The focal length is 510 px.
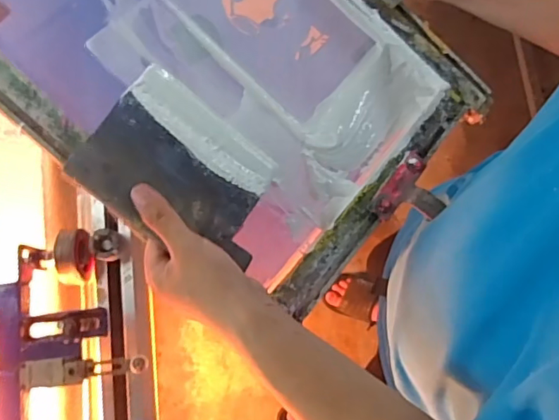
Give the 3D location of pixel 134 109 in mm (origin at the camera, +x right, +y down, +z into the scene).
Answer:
(-122, -84, 435)

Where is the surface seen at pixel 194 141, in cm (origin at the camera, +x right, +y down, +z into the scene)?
(-7.5, -6.0, 45.3)

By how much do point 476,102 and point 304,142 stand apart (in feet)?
0.717

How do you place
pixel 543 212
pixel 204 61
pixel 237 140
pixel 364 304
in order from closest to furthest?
pixel 543 212 → pixel 237 140 → pixel 204 61 → pixel 364 304

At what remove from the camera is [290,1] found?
0.594 m

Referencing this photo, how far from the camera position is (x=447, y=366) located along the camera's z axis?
0.394m

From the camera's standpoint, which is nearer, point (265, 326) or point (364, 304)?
point (265, 326)

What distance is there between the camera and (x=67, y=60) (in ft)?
1.714

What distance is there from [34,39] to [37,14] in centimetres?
2.6

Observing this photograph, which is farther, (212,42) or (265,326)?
(212,42)

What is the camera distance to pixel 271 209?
0.541m

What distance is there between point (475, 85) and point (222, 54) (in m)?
0.300

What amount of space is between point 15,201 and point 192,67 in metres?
0.341

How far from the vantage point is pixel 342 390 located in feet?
1.209

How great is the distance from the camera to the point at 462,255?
15.22 inches

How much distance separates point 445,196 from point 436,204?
0.021 metres

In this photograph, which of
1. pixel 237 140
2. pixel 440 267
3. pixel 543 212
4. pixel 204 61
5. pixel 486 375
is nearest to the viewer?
pixel 543 212

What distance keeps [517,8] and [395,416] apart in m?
0.392

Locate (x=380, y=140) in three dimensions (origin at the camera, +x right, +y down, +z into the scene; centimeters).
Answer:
(11.6, -7.9, 58.9)

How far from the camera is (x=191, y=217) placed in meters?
0.442

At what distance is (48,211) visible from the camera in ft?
2.309

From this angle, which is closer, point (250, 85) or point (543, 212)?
point (543, 212)

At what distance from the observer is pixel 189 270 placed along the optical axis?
1.322 feet
